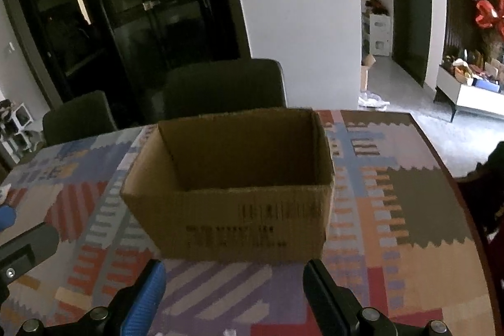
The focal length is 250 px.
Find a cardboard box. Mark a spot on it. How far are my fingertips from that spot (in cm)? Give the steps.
Where the fingertips would meet: at (236, 264), depth ≈ 12.9 cm
Cardboard box: at (190, 183), depth ≈ 44.2 cm
Ahead = object depth − fingertip depth = 44.2 − 12.9 = 31.3 cm
Right of the fingertips ≈ -7.8 cm
Down from the fingertips ≈ -5.6 cm
Total distance = √(ahead² + right² + down²) = √(31.3² + (-7.8)² + (-5.6)²) = 32.7 cm
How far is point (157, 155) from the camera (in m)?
0.36
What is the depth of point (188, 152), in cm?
39.3
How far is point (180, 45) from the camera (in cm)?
127.4
